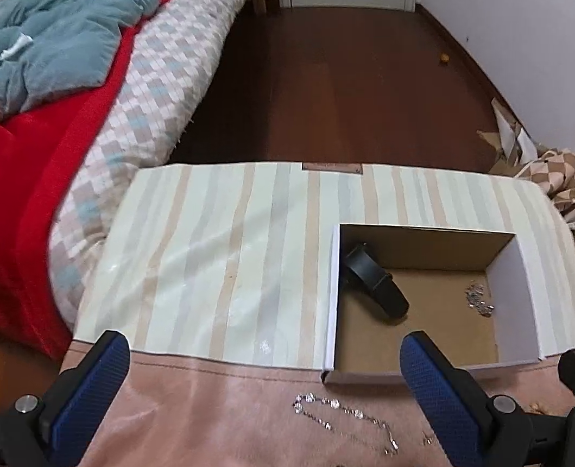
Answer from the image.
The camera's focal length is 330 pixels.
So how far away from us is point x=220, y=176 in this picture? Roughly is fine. I'd say 40 cm.
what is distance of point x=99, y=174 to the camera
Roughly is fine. Close to 38 cm.
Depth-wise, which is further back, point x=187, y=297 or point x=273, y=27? Point x=273, y=27 is the more distant one.
